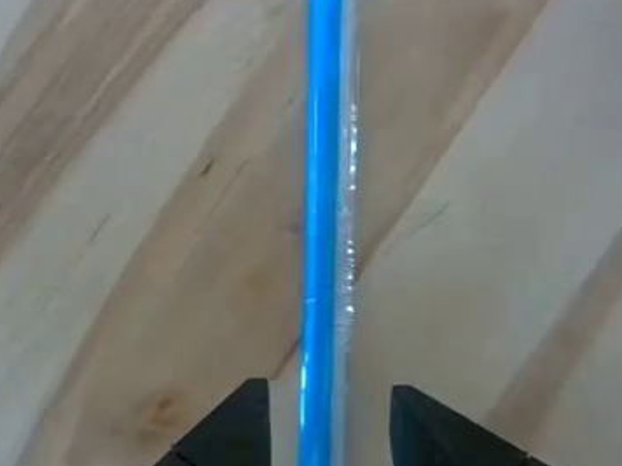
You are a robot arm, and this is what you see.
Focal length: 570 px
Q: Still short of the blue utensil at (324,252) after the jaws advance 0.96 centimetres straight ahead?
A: yes
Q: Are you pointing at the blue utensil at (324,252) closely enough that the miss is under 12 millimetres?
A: no
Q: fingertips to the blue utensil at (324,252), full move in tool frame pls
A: left: 0.2 centimetres, then up: 2.5 centimetres, then forward: 2.2 centimetres
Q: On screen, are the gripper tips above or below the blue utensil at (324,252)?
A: below
